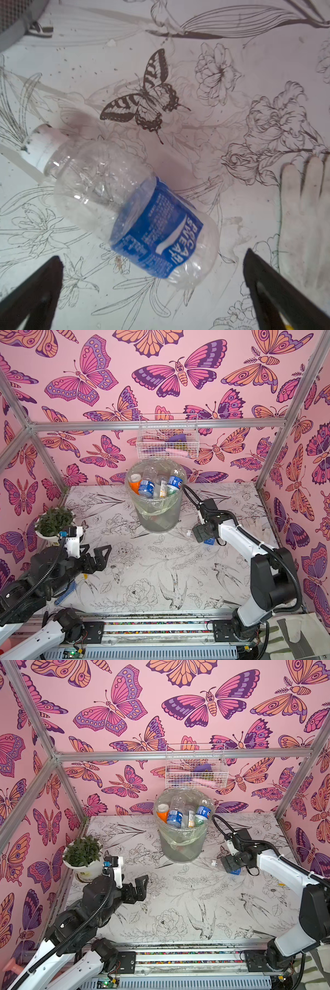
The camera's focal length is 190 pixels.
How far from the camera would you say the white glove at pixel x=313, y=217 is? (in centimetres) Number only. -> 23.9
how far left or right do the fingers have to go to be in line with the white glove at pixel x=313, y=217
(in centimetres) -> right by 20.6
